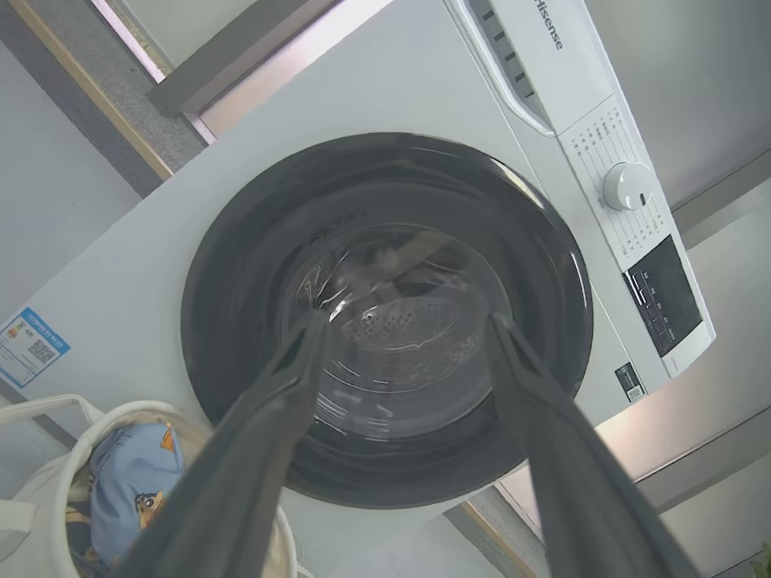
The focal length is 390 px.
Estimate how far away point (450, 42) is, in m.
0.384
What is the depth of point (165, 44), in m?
1.141
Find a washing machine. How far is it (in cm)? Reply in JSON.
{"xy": [428, 193], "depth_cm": 42.3}
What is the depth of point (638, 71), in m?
1.255
